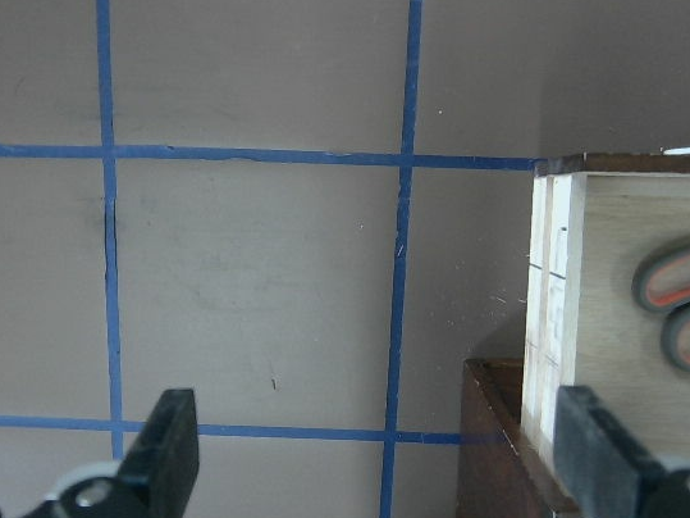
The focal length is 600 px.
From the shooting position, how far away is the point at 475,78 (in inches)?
18.28

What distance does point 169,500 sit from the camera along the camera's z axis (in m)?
0.120

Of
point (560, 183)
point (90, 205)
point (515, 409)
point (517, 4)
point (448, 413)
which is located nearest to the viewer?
point (560, 183)

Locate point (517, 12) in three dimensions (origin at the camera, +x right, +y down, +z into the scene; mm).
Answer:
(132, -188, 455)

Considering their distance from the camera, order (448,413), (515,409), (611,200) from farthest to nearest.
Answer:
1. (448,413)
2. (515,409)
3. (611,200)

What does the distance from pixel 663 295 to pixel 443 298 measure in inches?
6.67

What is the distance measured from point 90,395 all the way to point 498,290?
35.9 centimetres

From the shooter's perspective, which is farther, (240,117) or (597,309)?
(240,117)

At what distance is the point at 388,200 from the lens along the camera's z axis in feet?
1.583

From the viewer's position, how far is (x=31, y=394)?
51.5 centimetres

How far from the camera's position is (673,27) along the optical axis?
1.501 ft

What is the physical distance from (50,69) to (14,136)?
0.061m

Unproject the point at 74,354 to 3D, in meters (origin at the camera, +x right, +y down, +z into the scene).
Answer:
(-0.231, 0.082, 0.508)

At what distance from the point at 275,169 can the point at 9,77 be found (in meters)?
0.221

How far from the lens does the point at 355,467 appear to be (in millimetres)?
527

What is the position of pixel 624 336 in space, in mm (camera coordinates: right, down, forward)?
(175, 48, 379)

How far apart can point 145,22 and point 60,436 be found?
358 millimetres

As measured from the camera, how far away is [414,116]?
0.470m

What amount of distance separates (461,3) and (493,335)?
26.6cm

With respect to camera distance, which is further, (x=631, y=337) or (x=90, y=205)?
(x=90, y=205)

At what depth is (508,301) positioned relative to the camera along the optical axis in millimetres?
499

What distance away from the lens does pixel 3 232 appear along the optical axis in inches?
19.17

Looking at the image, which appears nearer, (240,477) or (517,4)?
(517,4)
